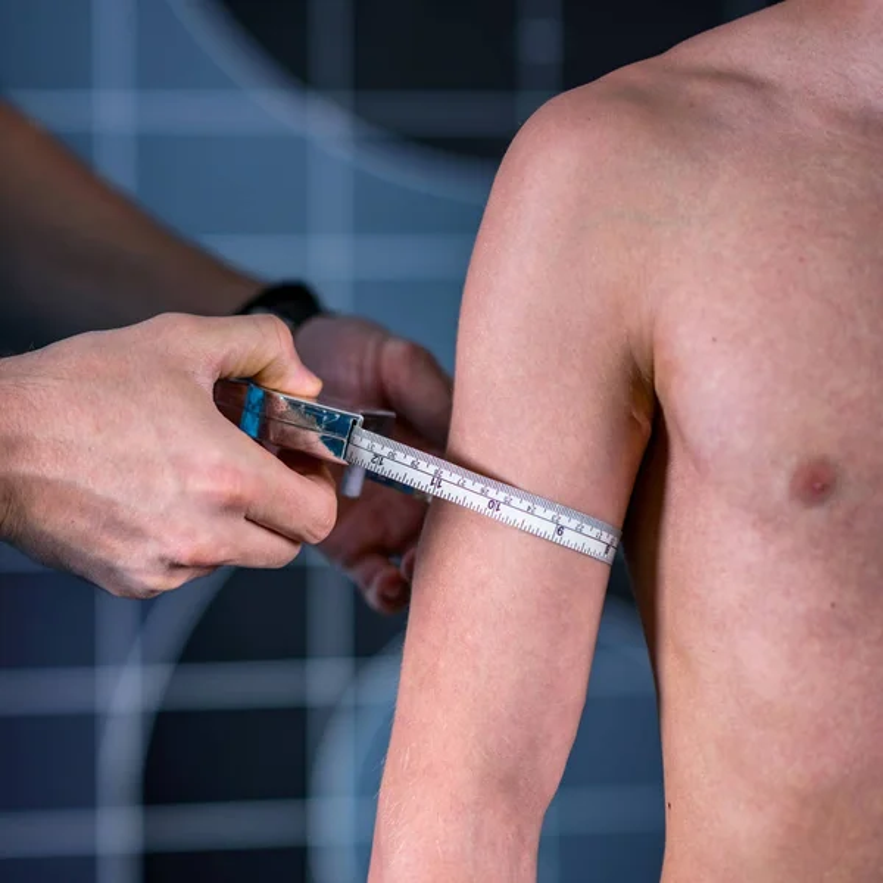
Input: farther from camera: the white measuring tape at <406, 464> or the wristwatch? Answer in a sentence.
Output: The wristwatch is deeper.
Input: How wide should I open the fingers to get around the white measuring tape at <406, 464>, in millimeters? Tell me briefly.
Output: 15 mm, roughly.
